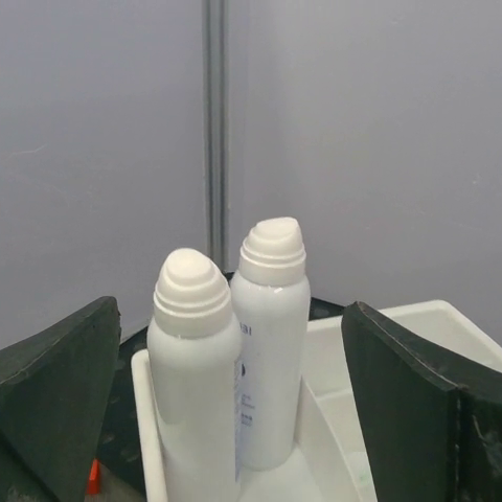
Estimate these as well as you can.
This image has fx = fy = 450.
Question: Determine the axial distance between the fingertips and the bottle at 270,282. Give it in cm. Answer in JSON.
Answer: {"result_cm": 4.9}

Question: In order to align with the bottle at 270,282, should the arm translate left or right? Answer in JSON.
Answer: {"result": "right"}

